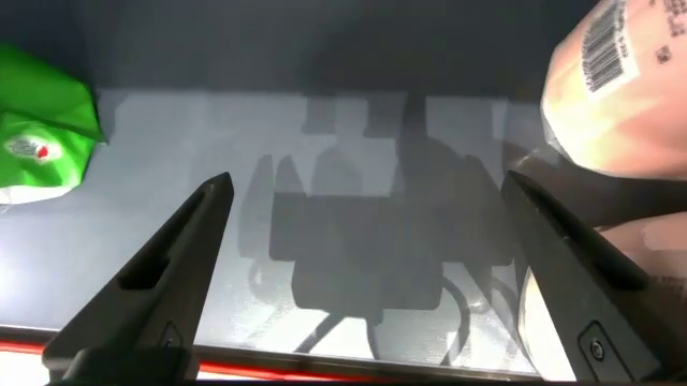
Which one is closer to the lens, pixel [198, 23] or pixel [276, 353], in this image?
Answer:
pixel [276, 353]
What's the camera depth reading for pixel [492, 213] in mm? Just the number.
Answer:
176
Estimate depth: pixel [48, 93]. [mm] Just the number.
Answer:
177
